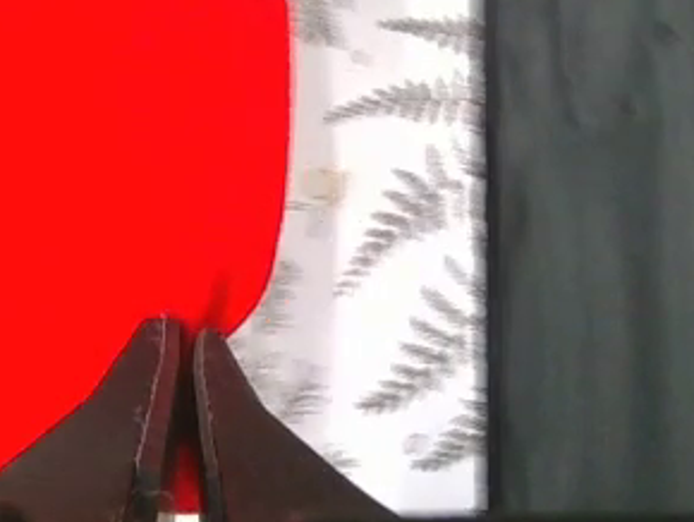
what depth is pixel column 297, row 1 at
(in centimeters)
23.6
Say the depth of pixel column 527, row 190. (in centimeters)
24.3
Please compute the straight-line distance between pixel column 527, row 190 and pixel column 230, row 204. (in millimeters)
74
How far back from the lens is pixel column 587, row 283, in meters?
0.244
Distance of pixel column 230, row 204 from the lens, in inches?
9.0
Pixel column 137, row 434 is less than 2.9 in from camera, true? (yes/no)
No.
